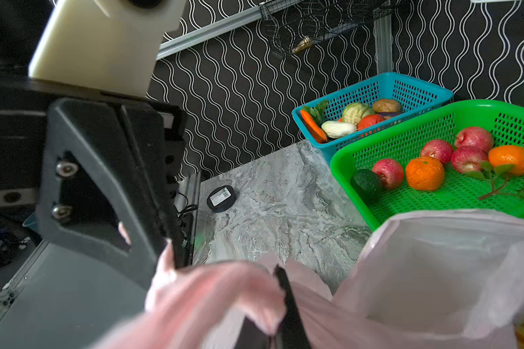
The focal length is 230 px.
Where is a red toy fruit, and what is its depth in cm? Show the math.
Position in the image: (387, 167)
Edges: (380, 179), (401, 165)
Apparent size = √((401 - 380)² + (179 - 165)²) = 25 px
Actual size ≈ 5.2 cm
Distance = focal length × actual size / apparent size = 230 × 5.2 / 25 = 47.8 cm
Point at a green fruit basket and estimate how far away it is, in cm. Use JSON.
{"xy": [394, 145], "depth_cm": 51.1}
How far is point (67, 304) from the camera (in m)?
0.527
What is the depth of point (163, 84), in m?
0.674
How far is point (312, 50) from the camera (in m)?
0.728
